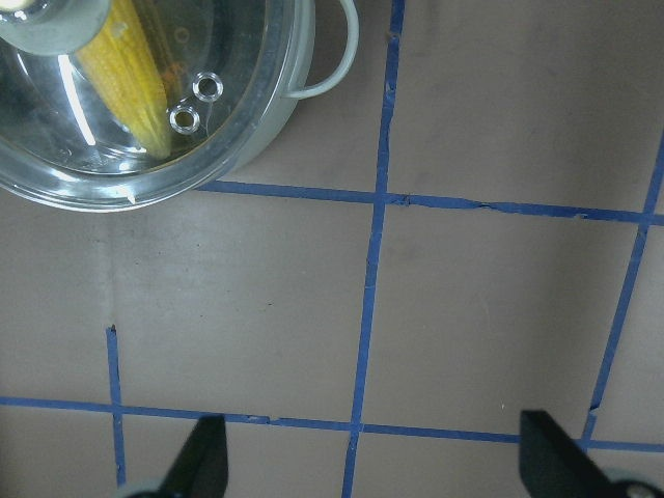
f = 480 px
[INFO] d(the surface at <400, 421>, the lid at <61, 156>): 15.2 in
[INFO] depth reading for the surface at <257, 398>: 19.2 in
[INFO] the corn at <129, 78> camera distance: 12.4 in
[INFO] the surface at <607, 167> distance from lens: 16.3 in
